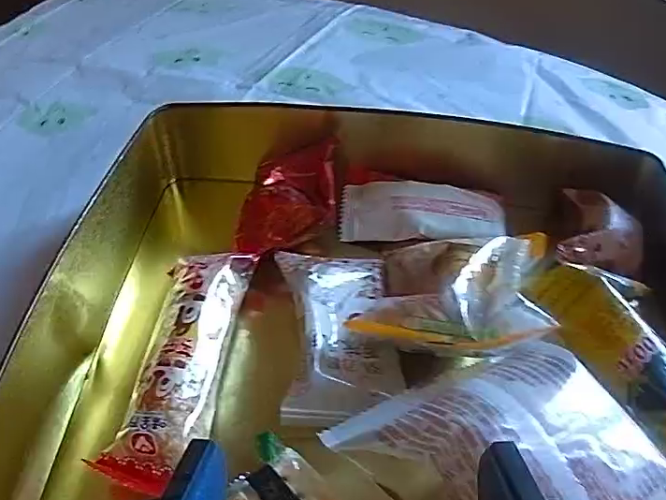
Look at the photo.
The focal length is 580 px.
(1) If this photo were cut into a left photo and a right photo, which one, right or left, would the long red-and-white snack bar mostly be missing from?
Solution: right
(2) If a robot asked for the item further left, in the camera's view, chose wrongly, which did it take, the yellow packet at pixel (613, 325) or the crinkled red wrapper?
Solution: the yellow packet
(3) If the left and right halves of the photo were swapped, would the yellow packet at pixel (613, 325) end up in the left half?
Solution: yes
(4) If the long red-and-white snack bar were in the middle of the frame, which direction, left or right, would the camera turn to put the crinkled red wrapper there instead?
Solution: right
